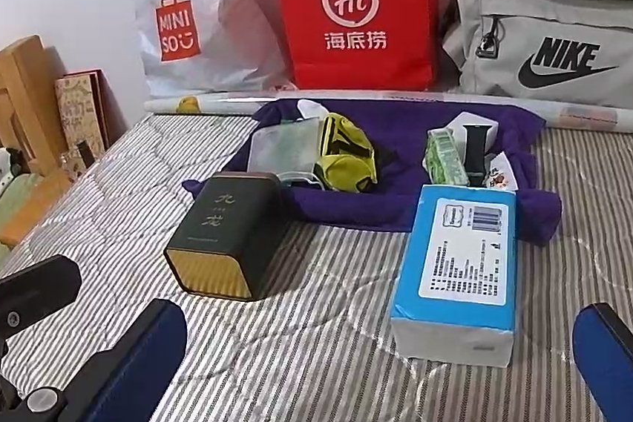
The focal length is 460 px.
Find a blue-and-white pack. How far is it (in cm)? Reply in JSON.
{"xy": [455, 289], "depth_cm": 32.8}
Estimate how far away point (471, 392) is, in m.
0.318
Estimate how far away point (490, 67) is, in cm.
62.9
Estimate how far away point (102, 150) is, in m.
0.976
